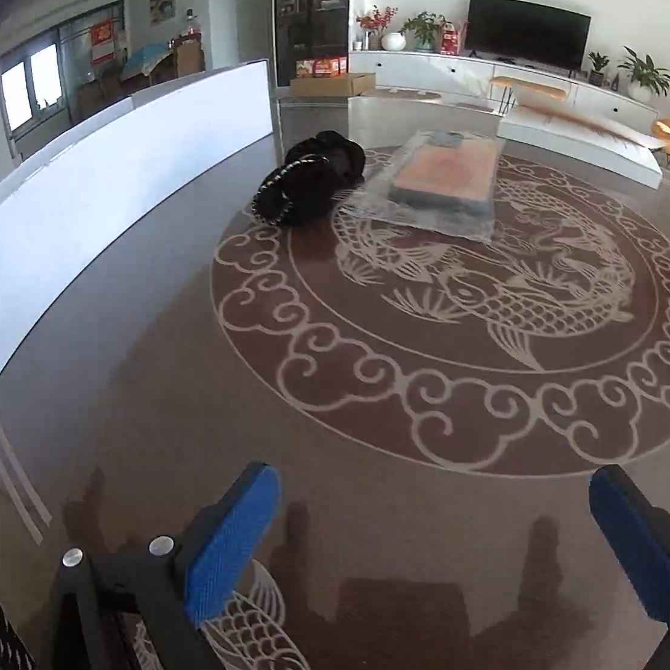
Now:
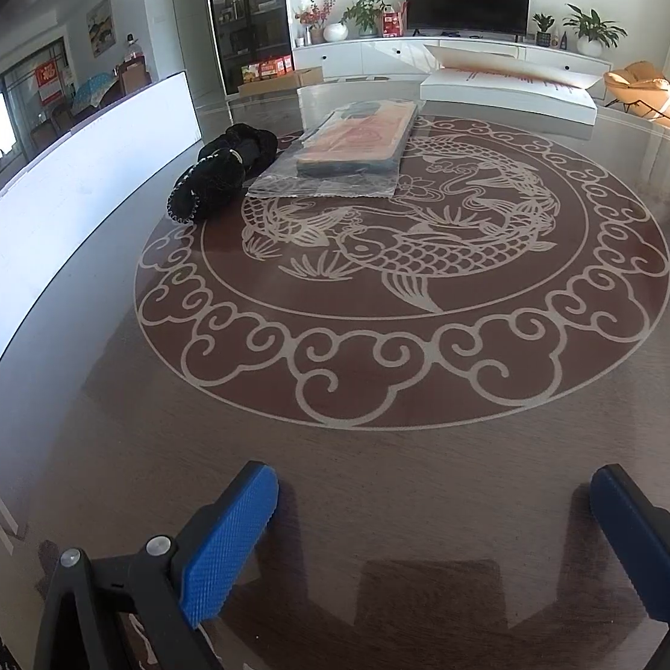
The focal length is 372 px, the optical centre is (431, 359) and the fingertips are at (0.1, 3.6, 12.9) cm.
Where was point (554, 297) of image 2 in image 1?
[633, 368]
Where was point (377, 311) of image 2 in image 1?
[485, 361]
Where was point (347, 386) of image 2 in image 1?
[461, 431]
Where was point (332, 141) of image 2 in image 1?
[426, 170]
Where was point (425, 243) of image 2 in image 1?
[523, 298]
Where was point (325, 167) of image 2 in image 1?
[422, 198]
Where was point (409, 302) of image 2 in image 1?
[514, 357]
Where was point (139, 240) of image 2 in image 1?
[211, 231]
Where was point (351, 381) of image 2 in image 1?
[464, 426]
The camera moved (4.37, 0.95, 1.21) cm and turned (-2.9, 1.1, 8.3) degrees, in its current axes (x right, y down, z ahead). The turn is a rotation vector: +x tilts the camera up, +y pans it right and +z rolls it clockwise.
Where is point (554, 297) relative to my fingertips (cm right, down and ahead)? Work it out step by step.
In image 1: (633, 368)
Lens distortion: too large to triangulate
Depth ≈ 16.2 cm
Right of the camera ≈ 5.6 cm
Down from the camera ≈ -2.8 cm
From the fingertips = (right, down, depth) - fingertips = (5.6, -2.8, 16.2) - (0.1, 3.6, 12.9) = (5.5, -6.4, 3.3) cm
Between the fingers? no
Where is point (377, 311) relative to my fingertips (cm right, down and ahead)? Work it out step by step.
In image 1: (485, 361)
Lens distortion: small
Corrected for the turn = (485, 361) rotated by (2.9, -1.1, -8.3) degrees = (476, 335)
Parallax in x = 476 - 377 = 99 px
Pixels from centre = 476 - 431 = 45 px
Depth = (focal length · move right - pixels from centre · move ahead) / parallax = (372 · 4.37 - 45 · 1.21) / 99 = (1625.64 - 54.45) / 99 = 1571.19 / 99 = 15.9 cm
Right of the camera = (x - centre x) · depth / focal length = (377 - 431) · 15.9 / 372 = -2.3 cm
Down from the camera = (y - centre y) · depth / focal length = (311 - 359) · 15.9 / 372 = -2.1 cm
From the fingertips = (right, down, depth) - fingertips = (-2.3, -2.1, 15.9) - (0.1, 3.6, 12.9) = (-2.4, -5.7, 3.0) cm
Between the fingers? no
